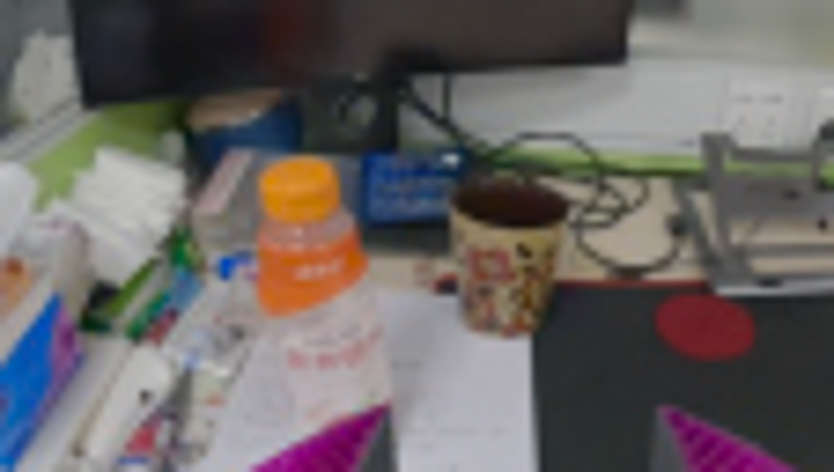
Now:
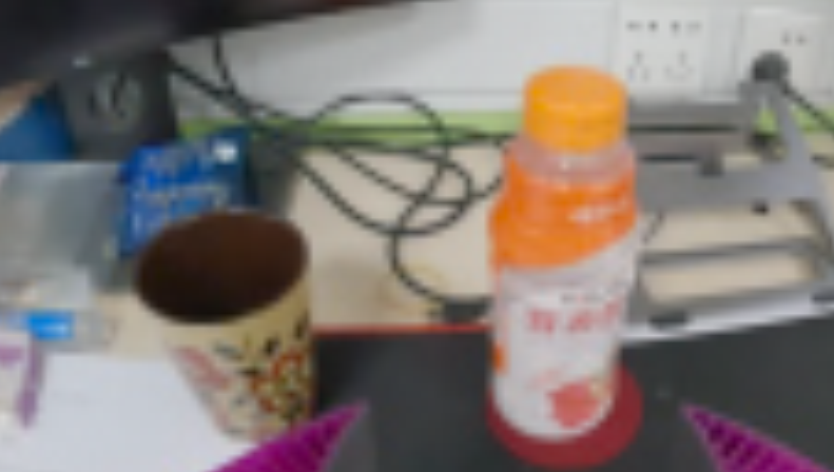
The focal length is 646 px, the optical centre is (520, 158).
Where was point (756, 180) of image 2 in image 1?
[823, 202]
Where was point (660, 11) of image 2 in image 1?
[755, 87]
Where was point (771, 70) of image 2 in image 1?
[833, 131]
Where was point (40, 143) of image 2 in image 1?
[278, 140]
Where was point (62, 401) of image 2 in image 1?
[328, 318]
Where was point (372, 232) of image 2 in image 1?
hidden
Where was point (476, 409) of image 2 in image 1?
[646, 327]
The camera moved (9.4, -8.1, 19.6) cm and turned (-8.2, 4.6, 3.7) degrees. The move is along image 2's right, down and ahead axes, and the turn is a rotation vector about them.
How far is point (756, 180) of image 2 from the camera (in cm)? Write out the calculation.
In image 1: (823, 202)
Lens distortion: too large to triangulate
Depth by eye ≈ 46.0 cm
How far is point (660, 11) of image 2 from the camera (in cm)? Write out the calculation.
In image 1: (755, 87)
Lens distortion: too large to triangulate
Depth by eye ≈ 53.2 cm
